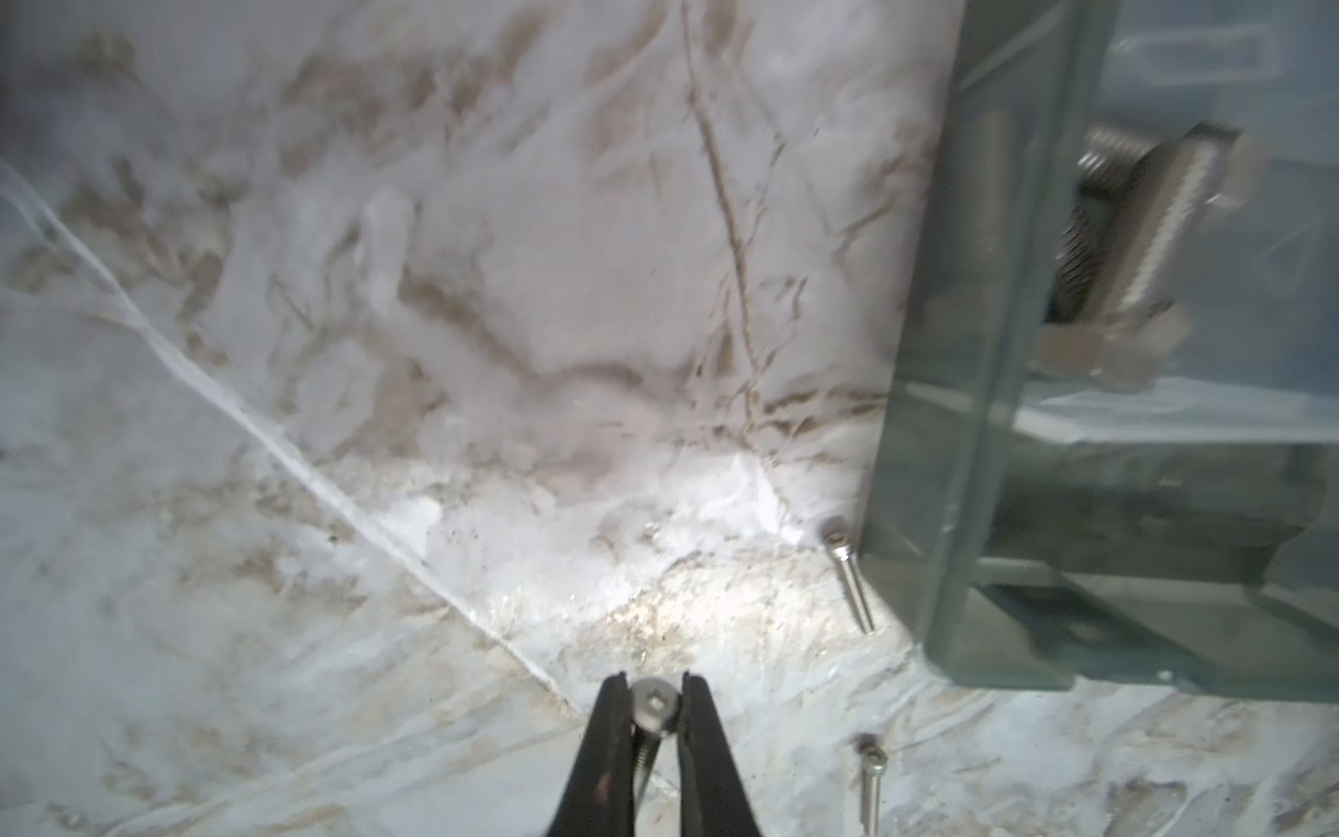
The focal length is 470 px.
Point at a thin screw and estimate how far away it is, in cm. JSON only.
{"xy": [834, 530], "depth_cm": 15.2}
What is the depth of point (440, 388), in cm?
13.5
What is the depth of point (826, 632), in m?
0.160
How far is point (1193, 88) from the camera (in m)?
0.129
